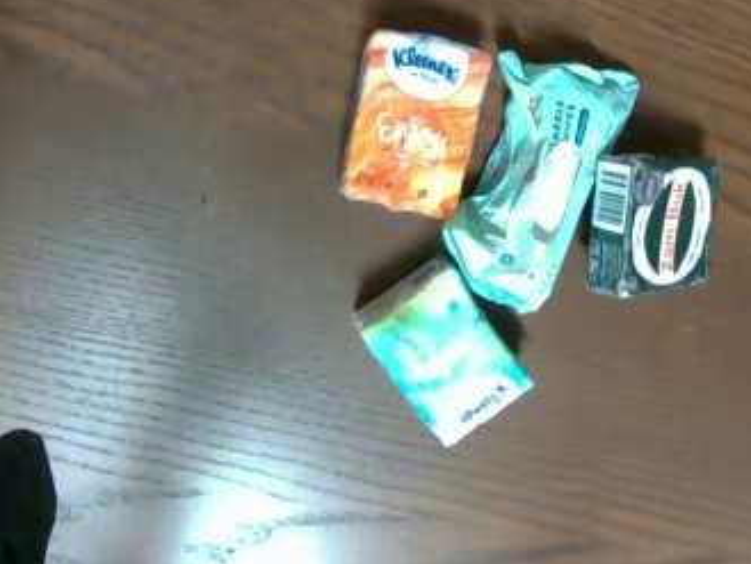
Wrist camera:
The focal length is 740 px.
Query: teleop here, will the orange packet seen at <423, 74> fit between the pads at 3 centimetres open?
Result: nope
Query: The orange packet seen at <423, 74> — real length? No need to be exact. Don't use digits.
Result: seven centimetres
